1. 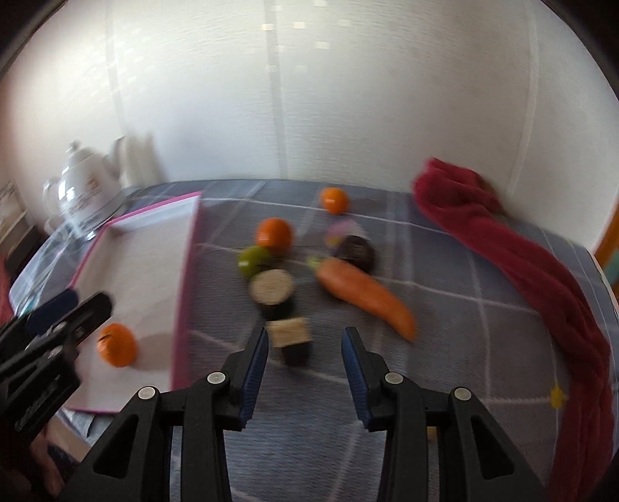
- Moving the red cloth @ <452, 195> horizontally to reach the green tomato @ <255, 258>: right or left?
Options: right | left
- left
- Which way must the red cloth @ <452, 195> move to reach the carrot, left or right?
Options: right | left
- left
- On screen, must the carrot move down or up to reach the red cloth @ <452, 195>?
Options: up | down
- up
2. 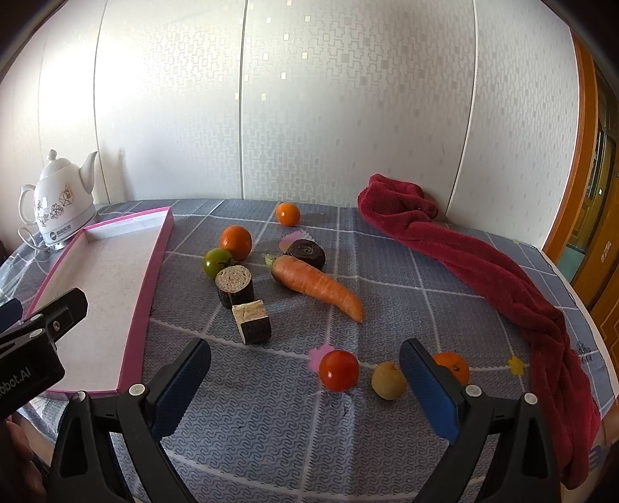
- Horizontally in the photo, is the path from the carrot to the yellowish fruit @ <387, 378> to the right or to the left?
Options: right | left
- right
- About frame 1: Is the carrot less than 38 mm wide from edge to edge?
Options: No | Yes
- Yes
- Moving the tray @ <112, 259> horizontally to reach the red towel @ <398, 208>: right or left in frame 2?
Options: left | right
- right
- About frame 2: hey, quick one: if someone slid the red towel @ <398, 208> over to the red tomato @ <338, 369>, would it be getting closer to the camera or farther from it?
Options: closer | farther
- closer
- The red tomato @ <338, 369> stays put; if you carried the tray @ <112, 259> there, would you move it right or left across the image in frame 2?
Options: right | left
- right
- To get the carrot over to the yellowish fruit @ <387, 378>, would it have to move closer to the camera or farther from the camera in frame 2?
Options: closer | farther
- closer
